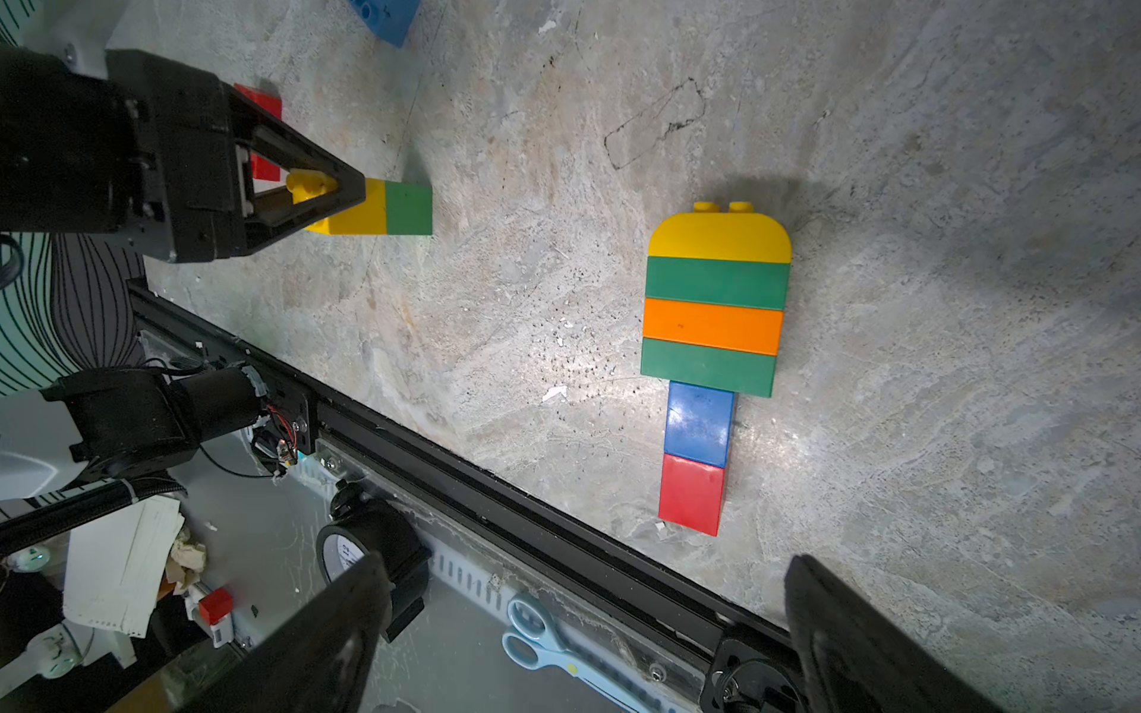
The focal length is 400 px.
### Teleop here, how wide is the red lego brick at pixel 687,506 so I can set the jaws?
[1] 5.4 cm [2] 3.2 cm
[2]

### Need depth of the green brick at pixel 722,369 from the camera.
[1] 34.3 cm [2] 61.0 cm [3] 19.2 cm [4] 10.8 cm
[3]

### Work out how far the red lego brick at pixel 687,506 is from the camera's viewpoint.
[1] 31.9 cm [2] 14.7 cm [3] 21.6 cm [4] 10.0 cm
[3]

